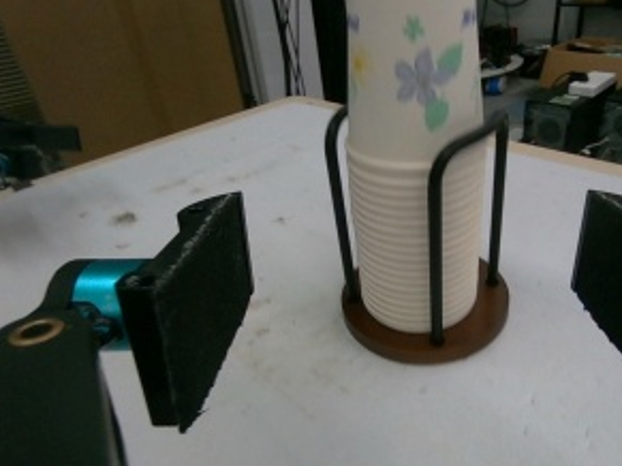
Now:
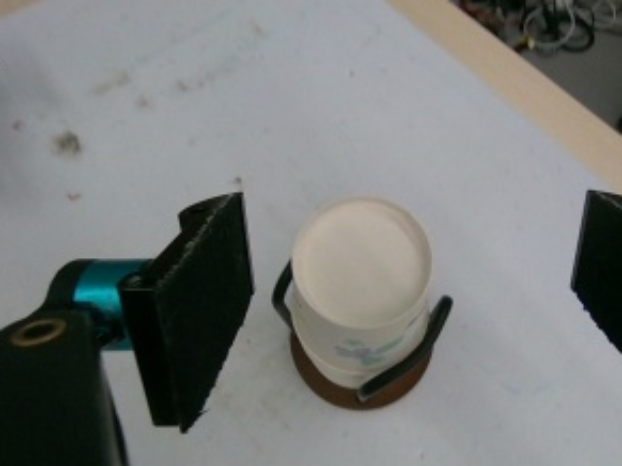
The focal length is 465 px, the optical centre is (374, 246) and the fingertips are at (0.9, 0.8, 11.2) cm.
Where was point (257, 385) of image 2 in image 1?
[305, 357]
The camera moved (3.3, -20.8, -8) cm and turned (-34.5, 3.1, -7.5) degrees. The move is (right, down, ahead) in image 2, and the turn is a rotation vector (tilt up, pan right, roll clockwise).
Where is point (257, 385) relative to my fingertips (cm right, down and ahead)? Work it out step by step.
In image 1: (305, 357)
Lens distortion: small
With the camera's turn undone = (305, 357) rotated by (34.5, -3.1, 7.5) degrees = (279, 54)
Shift in y = 54 − 385 = -331 px
Pixels from centre = 54 − 246 = -192 px
Depth = (focal length × move down − pixels from centre × move ahead) ÷ shift = (465 × (-20.8) − (-192) × (-8)) ÷ (-331) = (-9672 − 1536) ÷ (-331) = -11208 ÷ (-331) = 33.9 cm
Right of the camera = (x − centre x) × depth ÷ focal length = (257 − 374) × 33.9 ÷ 465 = -8.5 cm
Down from the camera = (y − centre y) × depth ÷ focal length = (385 − 246) × 33.9 ÷ 465 = 10.1 cm
Offset = (right, down, depth) − fingertips = (-8.5, 10.1, 33.9) − (0.9, 0.8, 11.2) = (-9.4, 9.3, 22.7) cm
Between the fingers? no
